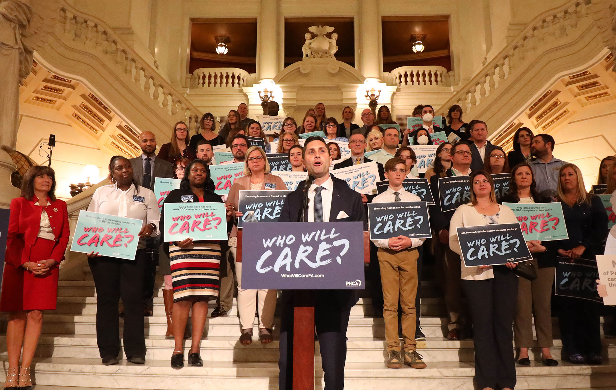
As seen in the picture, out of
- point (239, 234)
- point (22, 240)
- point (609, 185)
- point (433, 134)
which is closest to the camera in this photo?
point (239, 234)

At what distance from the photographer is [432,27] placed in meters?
17.4

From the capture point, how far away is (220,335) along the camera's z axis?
4914 mm

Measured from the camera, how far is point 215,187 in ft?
16.8

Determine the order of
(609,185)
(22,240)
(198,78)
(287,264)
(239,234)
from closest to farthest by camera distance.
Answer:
(287,264)
(239,234)
(22,240)
(609,185)
(198,78)

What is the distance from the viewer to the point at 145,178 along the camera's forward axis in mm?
5840

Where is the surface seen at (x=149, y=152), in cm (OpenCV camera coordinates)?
(-178, -47, 593)

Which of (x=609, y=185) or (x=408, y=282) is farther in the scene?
(x=609, y=185)

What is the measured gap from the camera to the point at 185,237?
4270 mm

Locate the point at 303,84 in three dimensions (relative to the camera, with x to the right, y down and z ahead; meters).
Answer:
(-0.12, -2.93, 13.97)

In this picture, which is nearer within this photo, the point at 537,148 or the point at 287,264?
the point at 287,264

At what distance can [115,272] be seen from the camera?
4508 mm

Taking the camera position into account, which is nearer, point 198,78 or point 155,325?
point 155,325

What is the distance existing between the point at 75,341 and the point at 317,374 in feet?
7.39

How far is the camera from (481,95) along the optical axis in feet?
36.1

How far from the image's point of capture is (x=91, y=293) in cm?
559

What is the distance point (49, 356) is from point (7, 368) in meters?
0.42

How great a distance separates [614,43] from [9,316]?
886cm

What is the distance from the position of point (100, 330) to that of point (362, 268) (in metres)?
2.74

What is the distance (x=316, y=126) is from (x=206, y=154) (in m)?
2.48

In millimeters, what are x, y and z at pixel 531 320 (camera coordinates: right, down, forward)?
(2007, 1124, 4734)

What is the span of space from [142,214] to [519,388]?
3.52 meters

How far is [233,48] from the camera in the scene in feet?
63.1
